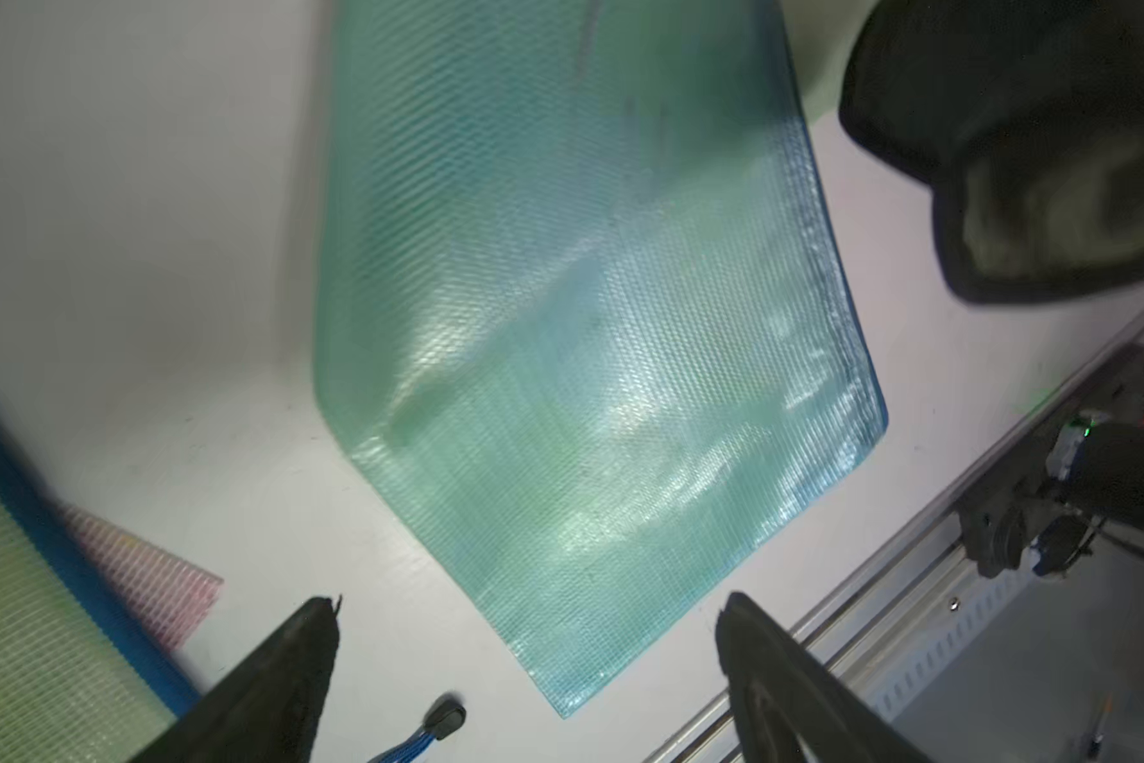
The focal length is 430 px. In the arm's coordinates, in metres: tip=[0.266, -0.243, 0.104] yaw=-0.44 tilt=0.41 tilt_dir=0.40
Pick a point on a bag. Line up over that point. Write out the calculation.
Bag: at (588, 326)
Going straight down, the gripper lands at: (470, 462)
Gap right in the image ≈ 0.052 m
Gap up in the image ≈ 0.053 m
Image right, in the arm's axes = (cos(yaw), sin(yaw)) = (cos(-0.44), sin(-0.44)) = (0.905, -0.426)
Image up, in the arm's axes = (-sin(yaw), cos(yaw)) = (0.426, 0.905)
Move = gap right × image right + gap up × image up = 0.052 × (0.905, -0.426) + 0.053 × (0.426, 0.905) = (0.070, 0.026) m
Target = tip + move = (0.266, -0.243) + (0.070, 0.026) = (0.336, -0.217) m
Length of the move = √(0.070² + 0.026²) = 0.075 m
Lined up before moving (within 0.02 m)? 0.075 ≥ 0.02, so no
